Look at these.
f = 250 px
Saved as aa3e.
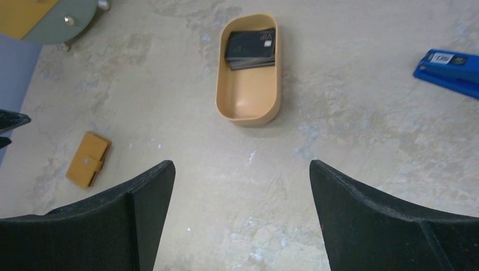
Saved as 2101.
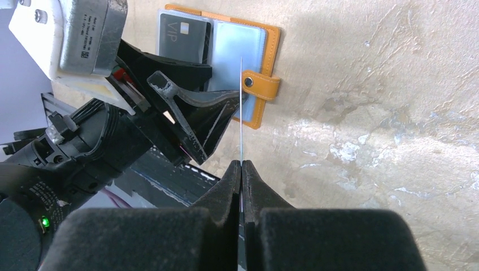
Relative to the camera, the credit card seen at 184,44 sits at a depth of 0.279m.
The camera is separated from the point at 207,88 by 0.278m.
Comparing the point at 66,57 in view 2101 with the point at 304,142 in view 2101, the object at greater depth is the point at 304,142 in view 2101.
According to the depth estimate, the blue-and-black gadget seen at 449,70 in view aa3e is 0.305m from the camera.
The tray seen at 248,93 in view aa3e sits 0.427m from the camera.
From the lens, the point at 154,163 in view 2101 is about 0.405m away.
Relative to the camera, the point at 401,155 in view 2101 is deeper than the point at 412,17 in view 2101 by 0.026m.
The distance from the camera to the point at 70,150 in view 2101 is 0.171m.
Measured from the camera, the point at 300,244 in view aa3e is 0.349m away.
